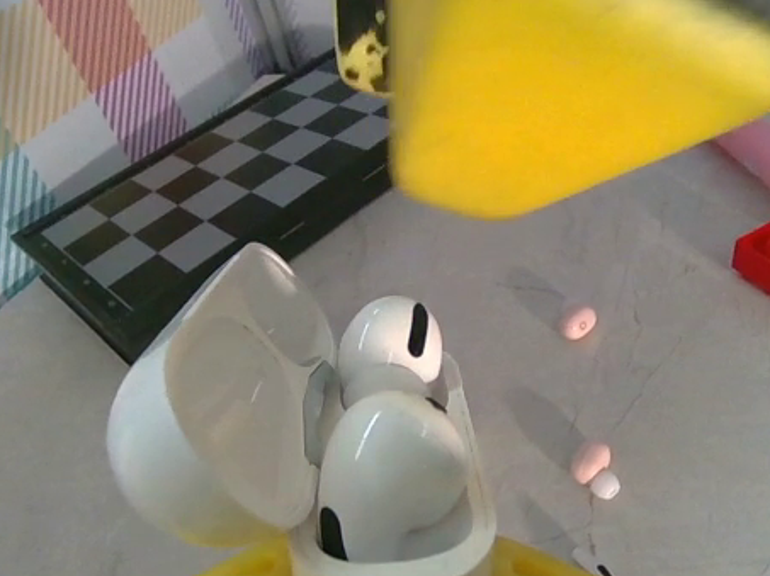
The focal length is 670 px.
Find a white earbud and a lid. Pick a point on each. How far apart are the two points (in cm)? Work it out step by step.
White earbud: at (393, 473), depth ≈ 6.2 cm
Lid: at (211, 449), depth ≈ 5.6 cm
Gap across the image ≈ 1.6 cm
Depth gap = 6.2 - 5.6 = 0.6 cm
Straight-line distance = √(gap across the image² + depth gap²) = √(1.6² + 0.6²) = 1.7 cm
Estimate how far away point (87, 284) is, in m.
0.437
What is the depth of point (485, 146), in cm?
6.5
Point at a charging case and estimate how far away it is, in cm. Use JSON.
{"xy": [226, 410], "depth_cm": 6.2}
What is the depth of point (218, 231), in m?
0.449
